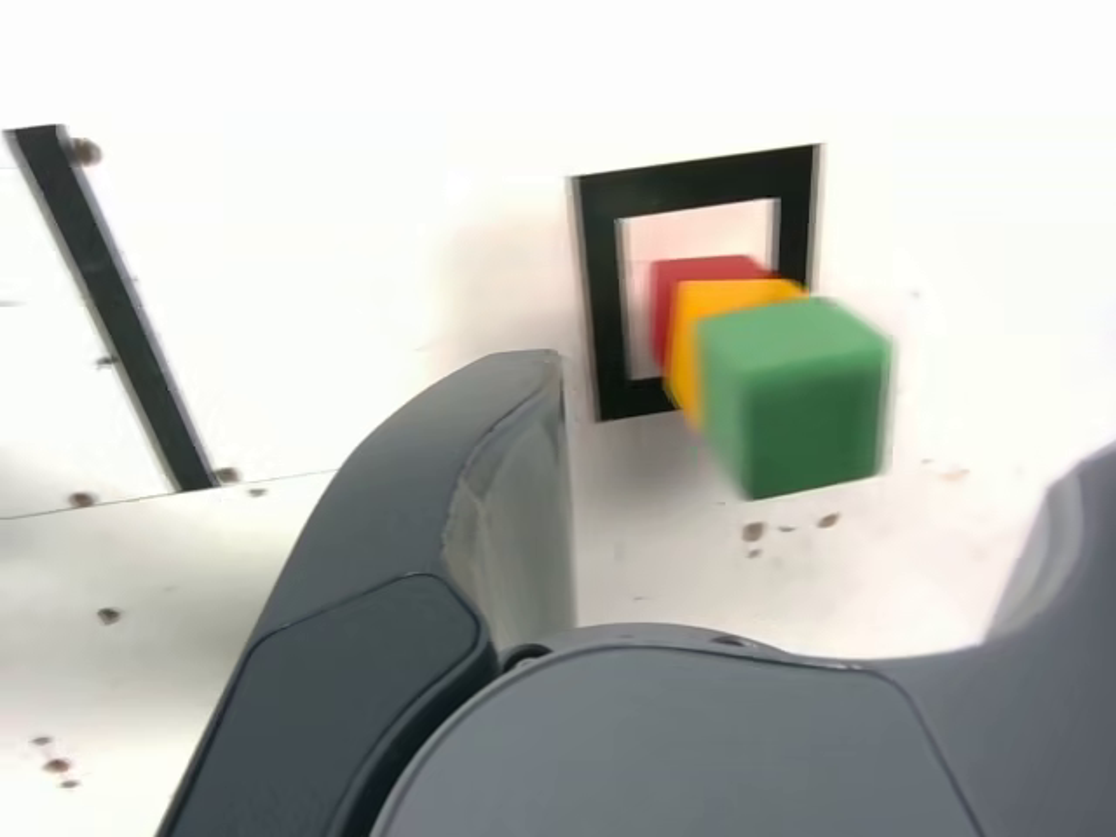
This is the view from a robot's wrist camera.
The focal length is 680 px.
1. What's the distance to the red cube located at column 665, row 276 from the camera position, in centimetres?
26.1 cm
